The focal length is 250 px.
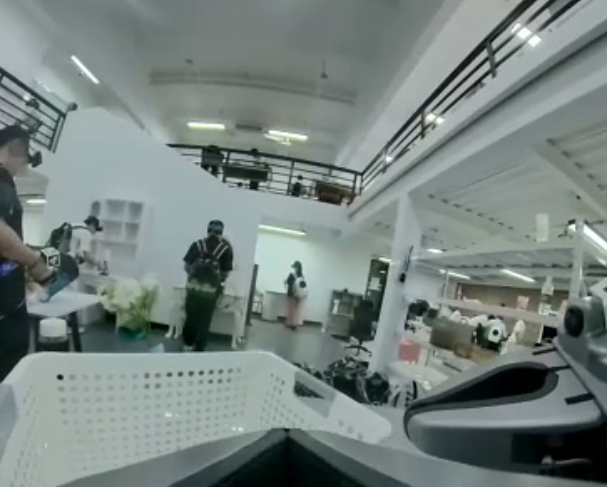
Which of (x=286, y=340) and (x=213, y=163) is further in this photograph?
(x=213, y=163)

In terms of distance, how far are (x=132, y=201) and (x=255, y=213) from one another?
184.6 centimetres

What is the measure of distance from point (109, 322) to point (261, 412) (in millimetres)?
3912

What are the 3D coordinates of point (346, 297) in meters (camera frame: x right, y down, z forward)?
(0.963, 1.148, 5.425)

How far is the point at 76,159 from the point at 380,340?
527.0cm

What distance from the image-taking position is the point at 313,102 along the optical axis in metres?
5.04

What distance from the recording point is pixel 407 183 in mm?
3103

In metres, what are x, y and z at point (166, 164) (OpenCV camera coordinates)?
(-2.050, -1.285, 3.630)

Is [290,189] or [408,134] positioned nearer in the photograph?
[408,134]

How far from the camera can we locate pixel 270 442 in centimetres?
7.6

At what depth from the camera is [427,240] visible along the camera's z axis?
4745 mm

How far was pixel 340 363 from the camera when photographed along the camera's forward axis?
2.85 metres

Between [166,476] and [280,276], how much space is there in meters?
5.50

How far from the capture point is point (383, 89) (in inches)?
172.31

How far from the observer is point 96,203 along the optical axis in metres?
3.23

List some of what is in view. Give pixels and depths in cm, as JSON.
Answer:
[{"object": "basket", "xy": [136, 412], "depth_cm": 24.5}]

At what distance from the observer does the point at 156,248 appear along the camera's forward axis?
133.09 inches

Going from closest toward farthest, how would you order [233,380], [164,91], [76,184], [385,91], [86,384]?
[86,384] → [233,380] → [76,184] → [385,91] → [164,91]
